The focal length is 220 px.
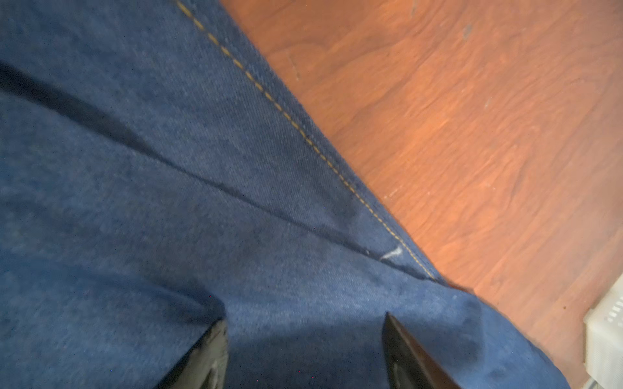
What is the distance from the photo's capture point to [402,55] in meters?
0.098

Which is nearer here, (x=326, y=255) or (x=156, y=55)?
(x=156, y=55)

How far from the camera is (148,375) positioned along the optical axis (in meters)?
0.094

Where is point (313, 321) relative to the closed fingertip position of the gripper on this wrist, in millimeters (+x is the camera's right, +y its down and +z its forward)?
(4, 13, 30)

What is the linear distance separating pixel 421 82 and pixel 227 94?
0.091 metres

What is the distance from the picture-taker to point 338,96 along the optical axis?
9.2 centimetres

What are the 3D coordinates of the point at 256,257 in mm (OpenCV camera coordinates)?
(-22, 24, 97)

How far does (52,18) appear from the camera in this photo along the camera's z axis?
0.181ft

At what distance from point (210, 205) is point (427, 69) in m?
0.115

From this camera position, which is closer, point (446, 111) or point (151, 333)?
point (151, 333)

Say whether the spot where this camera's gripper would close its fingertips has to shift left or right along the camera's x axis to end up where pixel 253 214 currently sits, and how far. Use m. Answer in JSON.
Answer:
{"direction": "left", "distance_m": 0.022}

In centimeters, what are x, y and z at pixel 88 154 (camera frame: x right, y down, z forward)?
(-6.7, -1.3, 6.7)

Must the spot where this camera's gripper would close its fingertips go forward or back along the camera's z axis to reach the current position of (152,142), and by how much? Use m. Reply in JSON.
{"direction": "back", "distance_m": 0.022}

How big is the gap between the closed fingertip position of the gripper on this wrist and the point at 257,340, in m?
0.035

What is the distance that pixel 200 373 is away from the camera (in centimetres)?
6.8

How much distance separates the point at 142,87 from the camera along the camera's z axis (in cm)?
6.6

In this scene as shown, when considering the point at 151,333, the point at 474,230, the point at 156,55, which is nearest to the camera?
the point at 156,55

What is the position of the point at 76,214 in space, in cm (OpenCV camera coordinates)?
(-7.3, 0.4, 6.9)

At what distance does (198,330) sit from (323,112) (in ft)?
0.343

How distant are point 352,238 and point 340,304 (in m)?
0.039

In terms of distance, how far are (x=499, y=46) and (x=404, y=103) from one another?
0.226ft

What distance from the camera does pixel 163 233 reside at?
0.081 m

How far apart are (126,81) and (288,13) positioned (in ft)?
0.184

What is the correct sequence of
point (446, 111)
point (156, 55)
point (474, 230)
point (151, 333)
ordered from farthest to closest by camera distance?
1. point (474, 230)
2. point (446, 111)
3. point (151, 333)
4. point (156, 55)

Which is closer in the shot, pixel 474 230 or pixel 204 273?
pixel 204 273

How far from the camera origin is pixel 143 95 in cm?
6.7

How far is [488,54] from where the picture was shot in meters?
0.118
